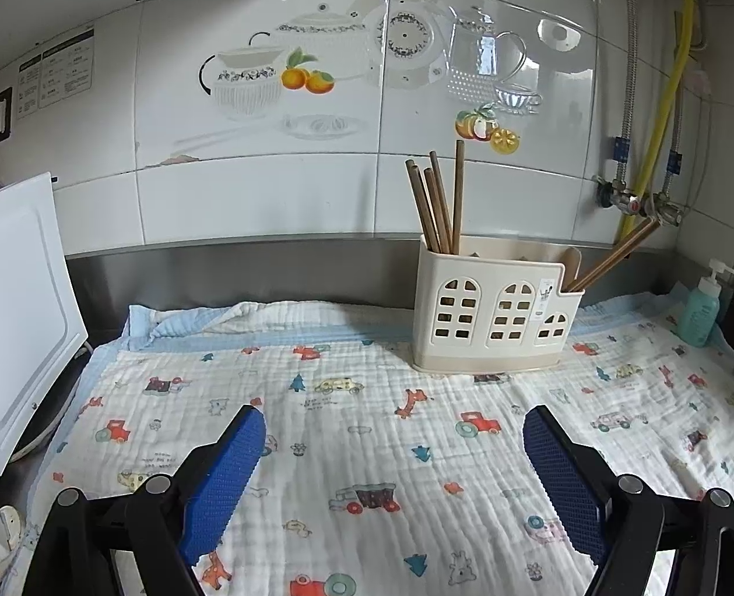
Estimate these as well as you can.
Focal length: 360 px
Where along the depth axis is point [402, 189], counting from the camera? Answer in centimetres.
46.2
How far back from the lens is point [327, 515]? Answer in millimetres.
236
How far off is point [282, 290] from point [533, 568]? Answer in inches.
16.7
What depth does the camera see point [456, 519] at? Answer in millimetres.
233
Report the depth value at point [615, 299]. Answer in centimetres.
55.7
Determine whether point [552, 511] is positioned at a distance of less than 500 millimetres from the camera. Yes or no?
yes
